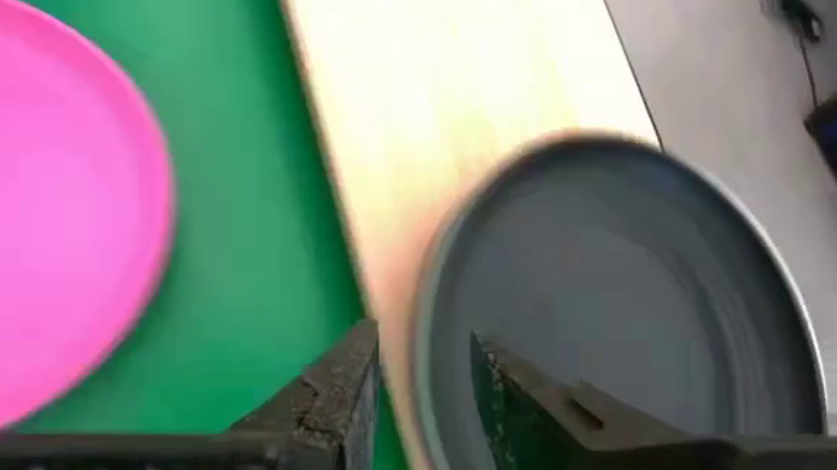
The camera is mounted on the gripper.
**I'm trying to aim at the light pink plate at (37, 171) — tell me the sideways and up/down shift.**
6.3 inches to the left and 0.7 inches up, then it's aligned.

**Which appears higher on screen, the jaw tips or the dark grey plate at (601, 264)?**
The dark grey plate at (601, 264) is higher in the photo.

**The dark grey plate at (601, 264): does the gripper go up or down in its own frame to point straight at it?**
For pointing at the dark grey plate at (601, 264), the required vertical shift in the tool frame is down.

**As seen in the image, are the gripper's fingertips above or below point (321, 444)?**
In the image, the gripper's fingertips are above point (321, 444).

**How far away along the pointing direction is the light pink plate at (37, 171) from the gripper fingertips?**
Roughly 4.5 inches ahead of the tips.

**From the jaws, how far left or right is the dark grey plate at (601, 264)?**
Something like 3.9 inches to the right.

